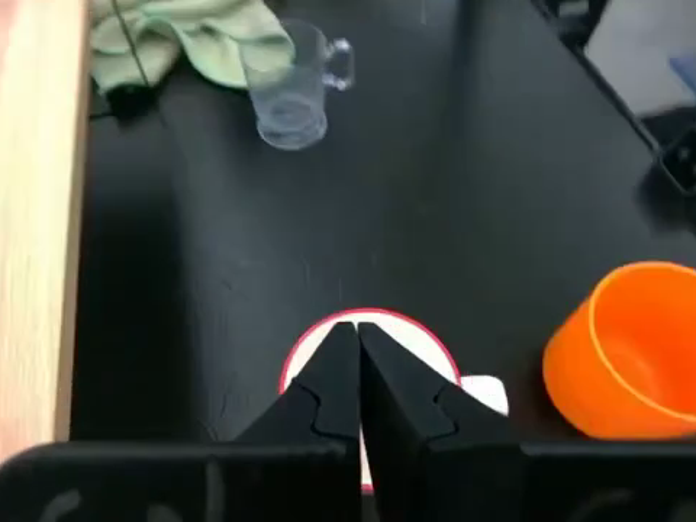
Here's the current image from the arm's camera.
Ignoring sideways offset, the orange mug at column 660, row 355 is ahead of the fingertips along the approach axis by 17 centimetres.
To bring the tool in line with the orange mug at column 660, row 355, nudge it right.
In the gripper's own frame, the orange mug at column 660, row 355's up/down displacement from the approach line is 10 centimetres down.
